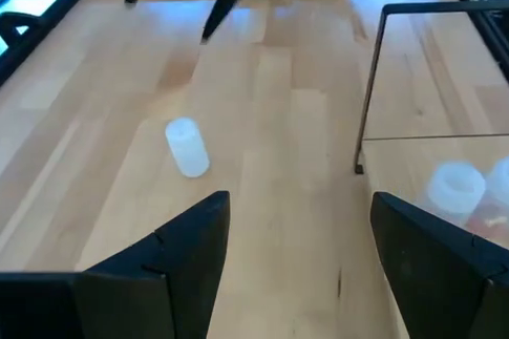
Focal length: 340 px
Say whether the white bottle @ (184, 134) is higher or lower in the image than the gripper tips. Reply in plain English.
The white bottle @ (184, 134) is higher in the image.
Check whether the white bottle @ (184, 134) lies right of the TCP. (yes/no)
no
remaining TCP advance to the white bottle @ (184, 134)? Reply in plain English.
About 22.0 cm, forward only.
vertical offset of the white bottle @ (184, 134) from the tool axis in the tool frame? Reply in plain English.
Move 4.0 cm down.
